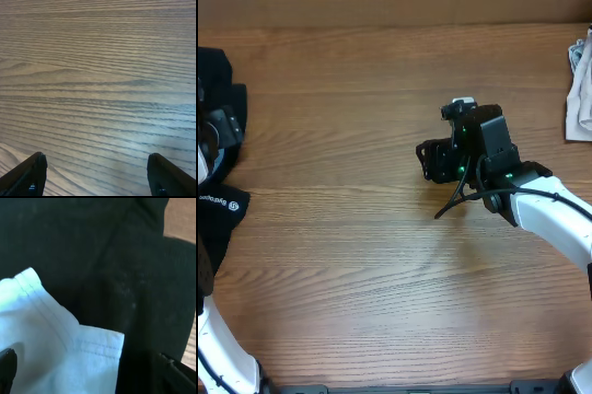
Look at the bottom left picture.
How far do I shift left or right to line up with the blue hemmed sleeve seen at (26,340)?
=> Left: 3.8 cm.
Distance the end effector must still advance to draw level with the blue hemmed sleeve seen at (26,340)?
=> 1.9 cm.
